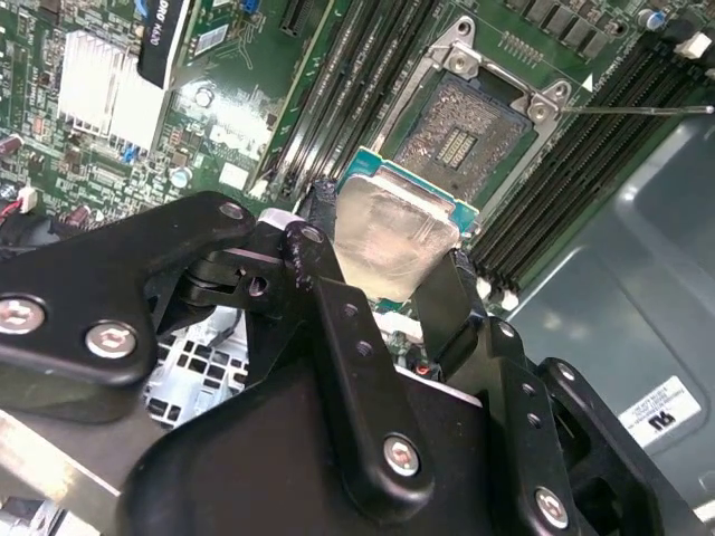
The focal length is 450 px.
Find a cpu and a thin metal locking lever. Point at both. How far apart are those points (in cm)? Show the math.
Cpu: pixel (391, 233), depth ≈ 14.6 cm
Thin metal locking lever: pixel (636, 111), depth ≈ 21.2 cm
Difference in the image plane ≈ 14.0 cm
Depth difference = 21.2 − 14.6 = 6.6 cm
Distance = √(difference in the image plane² + depth difference²) = √(14.0² + 6.6²) = 15.5 cm
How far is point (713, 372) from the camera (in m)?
0.161
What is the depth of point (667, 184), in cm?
21.6
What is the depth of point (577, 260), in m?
0.248
